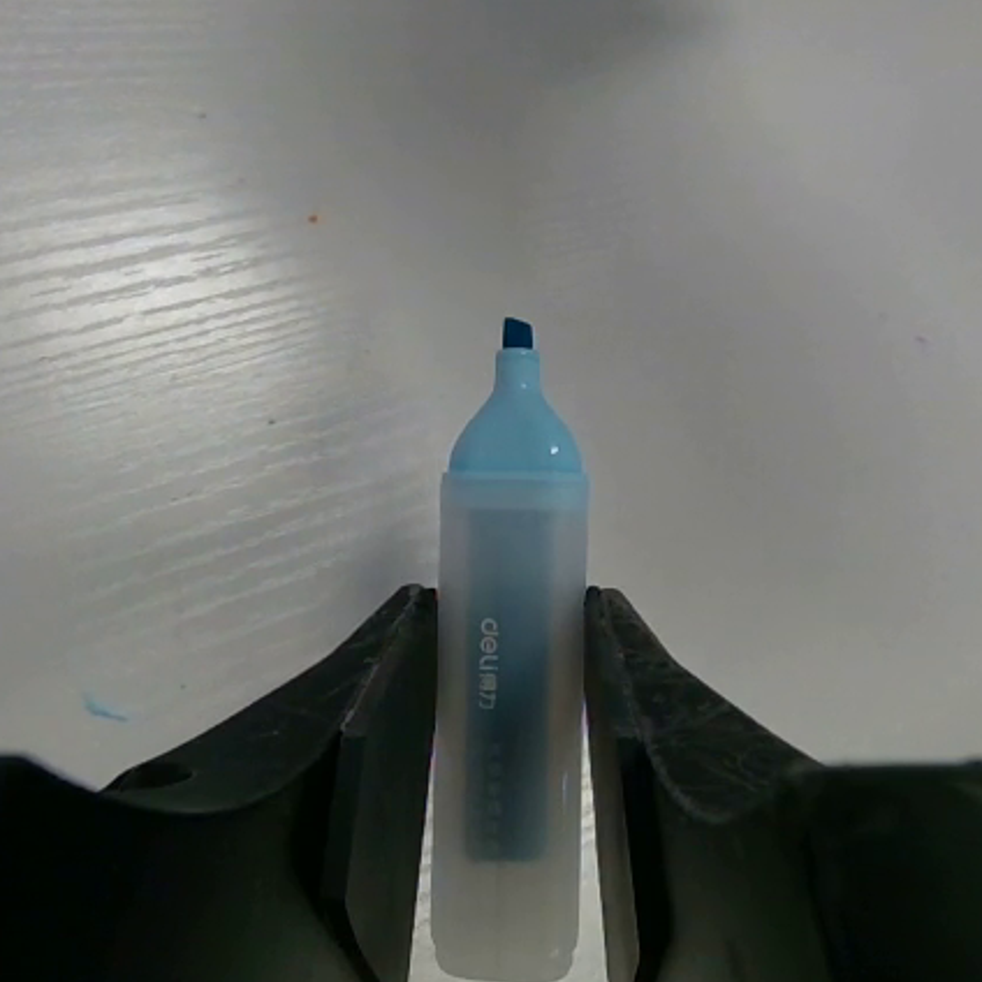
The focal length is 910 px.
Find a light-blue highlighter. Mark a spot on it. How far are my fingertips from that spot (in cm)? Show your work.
Where the fingertips would meet: at (510, 605), depth ≈ 14.9 cm
Light-blue highlighter: at (513, 540), depth ≈ 14.1 cm
Ahead = object depth - fingertip depth = 14.1 - 14.9 = -0.8 cm
Right of the fingertips ≈ 0.1 cm
Down from the fingertips ≈ -1.1 cm
Total distance = sqrt(ahead^2 + right^2 + down^2) = sqrt((-0.8)^2 + 0.1^2 + (-1.1)^2) = 1.4 cm
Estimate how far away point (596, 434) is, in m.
0.20
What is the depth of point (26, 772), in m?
0.04
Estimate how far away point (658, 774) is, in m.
0.07
